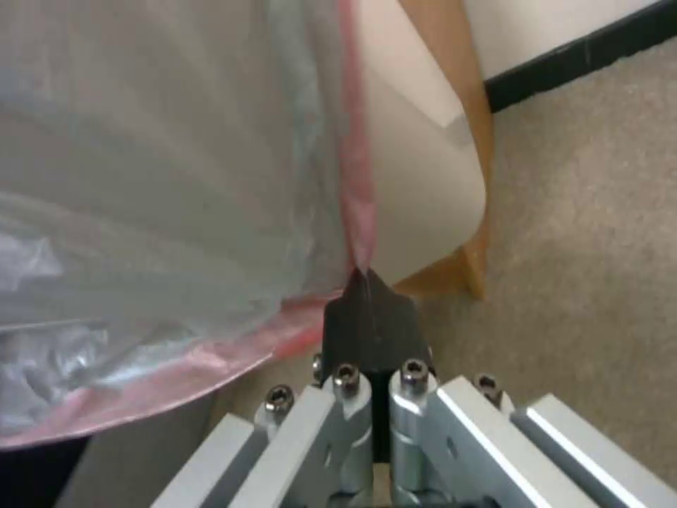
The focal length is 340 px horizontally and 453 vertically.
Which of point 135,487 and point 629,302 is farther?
point 135,487

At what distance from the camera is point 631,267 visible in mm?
412

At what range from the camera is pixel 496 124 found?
26.00 inches

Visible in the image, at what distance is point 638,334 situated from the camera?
1.241ft

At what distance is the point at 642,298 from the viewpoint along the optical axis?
39.1 cm

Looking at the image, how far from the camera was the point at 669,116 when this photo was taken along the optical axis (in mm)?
471

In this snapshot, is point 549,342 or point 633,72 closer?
point 549,342

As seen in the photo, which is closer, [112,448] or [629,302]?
[629,302]

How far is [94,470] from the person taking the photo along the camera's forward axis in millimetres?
496

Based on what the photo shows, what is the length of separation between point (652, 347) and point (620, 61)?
39.8 centimetres

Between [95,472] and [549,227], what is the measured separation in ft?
2.37

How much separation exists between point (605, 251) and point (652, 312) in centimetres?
7.8

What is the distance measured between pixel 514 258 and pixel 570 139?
18.8 cm

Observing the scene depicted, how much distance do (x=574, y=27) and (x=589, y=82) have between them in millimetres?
80

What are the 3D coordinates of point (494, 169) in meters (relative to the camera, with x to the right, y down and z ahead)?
(0.279, -0.114, 0.605)

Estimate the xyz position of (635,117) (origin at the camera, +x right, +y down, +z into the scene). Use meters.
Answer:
(0.442, -0.153, 0.499)

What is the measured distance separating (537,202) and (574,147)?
3.71 inches

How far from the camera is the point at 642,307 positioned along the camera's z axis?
38.7 cm

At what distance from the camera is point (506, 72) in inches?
25.83

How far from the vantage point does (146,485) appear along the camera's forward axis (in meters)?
0.55

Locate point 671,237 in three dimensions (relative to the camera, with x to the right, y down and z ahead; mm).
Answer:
(398, -16, 401)
